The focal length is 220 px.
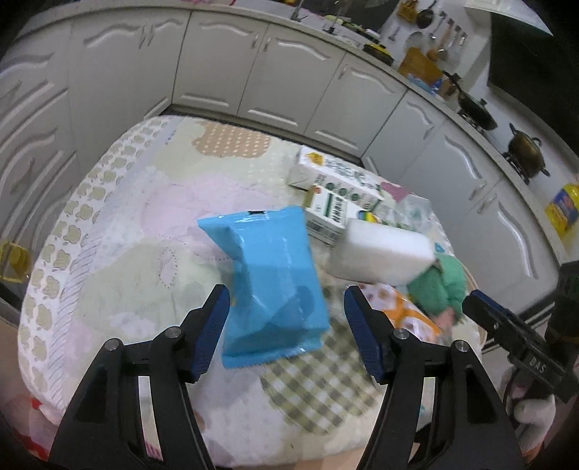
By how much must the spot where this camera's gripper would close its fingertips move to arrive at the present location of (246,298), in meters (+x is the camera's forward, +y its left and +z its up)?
(0.003, 0.025, -0.003)

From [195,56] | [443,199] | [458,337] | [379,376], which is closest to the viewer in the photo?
[379,376]

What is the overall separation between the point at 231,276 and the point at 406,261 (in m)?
0.149

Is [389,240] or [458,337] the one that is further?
[458,337]

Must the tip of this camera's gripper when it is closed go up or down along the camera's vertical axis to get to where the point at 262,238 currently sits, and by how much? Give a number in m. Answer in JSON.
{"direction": "up", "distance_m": 0.034}

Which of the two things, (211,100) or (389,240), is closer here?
(389,240)

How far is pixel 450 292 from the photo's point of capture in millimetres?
164

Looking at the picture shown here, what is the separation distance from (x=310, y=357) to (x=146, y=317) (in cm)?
12.7

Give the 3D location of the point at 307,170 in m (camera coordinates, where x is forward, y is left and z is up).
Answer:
(0.245, -0.023, 0.075)

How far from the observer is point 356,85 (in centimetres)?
107.1

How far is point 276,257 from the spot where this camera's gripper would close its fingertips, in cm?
2.8

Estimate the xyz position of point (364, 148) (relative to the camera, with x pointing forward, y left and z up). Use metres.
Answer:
(1.441, -0.554, 0.633)

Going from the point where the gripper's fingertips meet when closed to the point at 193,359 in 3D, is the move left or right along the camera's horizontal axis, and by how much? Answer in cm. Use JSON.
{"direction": "left", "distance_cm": 3.2}

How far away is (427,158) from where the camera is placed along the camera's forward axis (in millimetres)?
894

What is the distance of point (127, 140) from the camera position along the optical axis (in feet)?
0.705

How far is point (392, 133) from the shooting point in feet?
3.880

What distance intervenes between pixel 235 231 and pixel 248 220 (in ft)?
0.050

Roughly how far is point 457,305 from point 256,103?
140.6cm

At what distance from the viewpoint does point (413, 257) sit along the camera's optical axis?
6.68 inches

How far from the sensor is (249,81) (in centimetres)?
106.7

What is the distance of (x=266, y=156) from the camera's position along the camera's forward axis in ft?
0.953

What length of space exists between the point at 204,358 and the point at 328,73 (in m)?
1.400

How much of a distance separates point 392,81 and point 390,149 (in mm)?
454

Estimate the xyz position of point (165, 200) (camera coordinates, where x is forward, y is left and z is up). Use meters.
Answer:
(0.191, 0.117, 0.035)

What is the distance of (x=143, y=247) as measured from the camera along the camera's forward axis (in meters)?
0.157

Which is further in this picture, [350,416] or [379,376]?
[350,416]

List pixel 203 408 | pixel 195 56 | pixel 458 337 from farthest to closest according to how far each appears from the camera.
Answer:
pixel 195 56 > pixel 458 337 > pixel 203 408
